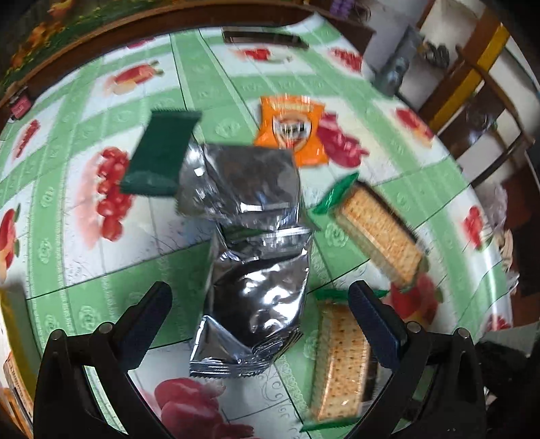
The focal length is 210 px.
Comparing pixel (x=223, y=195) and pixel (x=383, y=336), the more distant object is pixel (x=223, y=195).
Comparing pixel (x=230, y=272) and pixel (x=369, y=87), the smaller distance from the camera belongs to pixel (x=230, y=272).
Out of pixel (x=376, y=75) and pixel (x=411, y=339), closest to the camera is pixel (x=411, y=339).
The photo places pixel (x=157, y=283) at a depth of 9.1 centimeters.
